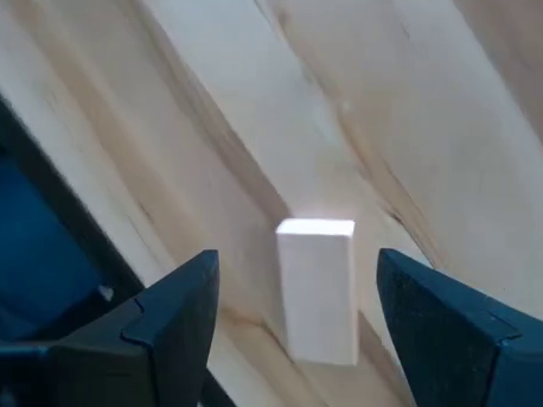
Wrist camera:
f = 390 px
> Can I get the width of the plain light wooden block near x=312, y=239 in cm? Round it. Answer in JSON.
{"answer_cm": 3}
